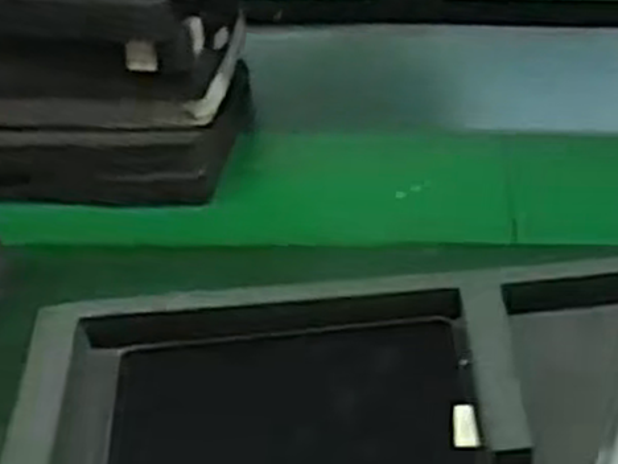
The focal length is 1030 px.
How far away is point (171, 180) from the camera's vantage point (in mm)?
653

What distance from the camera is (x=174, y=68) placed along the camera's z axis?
0.622 m

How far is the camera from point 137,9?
23.85 inches

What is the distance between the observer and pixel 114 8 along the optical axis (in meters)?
0.607

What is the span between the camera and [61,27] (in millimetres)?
619

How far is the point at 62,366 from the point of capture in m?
0.508

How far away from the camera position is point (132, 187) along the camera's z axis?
2.153ft

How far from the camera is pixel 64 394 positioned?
1.628ft
